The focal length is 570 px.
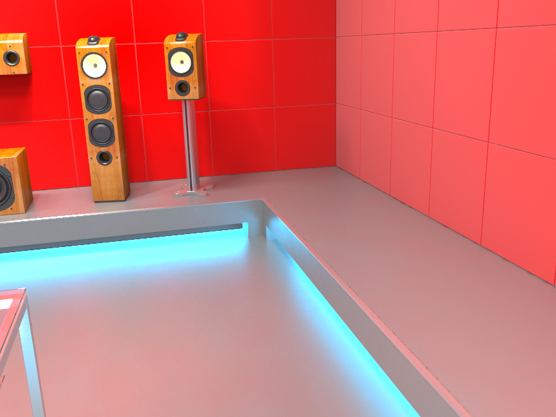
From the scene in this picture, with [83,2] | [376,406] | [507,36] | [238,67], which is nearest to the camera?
[376,406]

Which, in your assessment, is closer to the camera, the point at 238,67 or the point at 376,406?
the point at 376,406

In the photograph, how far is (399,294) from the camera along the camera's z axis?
228 cm

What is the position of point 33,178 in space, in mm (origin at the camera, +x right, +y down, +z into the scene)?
(-1758, -214, 4073)

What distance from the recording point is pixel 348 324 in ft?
7.66

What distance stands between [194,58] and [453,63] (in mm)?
1589

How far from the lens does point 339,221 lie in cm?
321

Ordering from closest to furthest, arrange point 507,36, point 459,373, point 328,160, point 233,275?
point 459,373
point 507,36
point 233,275
point 328,160

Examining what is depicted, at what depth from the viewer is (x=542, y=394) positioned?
1.63 m

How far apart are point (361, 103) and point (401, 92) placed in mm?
618

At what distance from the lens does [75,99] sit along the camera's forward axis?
4008 mm

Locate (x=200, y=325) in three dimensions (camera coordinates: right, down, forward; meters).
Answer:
(-0.35, 0.53, 2.59)

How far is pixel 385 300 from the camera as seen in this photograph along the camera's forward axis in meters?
2.22

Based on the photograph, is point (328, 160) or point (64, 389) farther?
point (328, 160)

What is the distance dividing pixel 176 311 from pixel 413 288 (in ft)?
3.68

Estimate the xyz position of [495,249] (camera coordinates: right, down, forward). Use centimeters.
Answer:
(100, 19, 267)

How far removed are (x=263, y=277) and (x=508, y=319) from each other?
138cm

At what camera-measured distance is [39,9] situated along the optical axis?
3800mm

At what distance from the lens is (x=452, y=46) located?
284 cm

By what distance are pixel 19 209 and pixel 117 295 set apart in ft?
3.52

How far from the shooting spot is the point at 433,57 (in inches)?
119

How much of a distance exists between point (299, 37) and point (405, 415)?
308 centimetres

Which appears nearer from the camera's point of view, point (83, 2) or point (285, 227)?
point (285, 227)
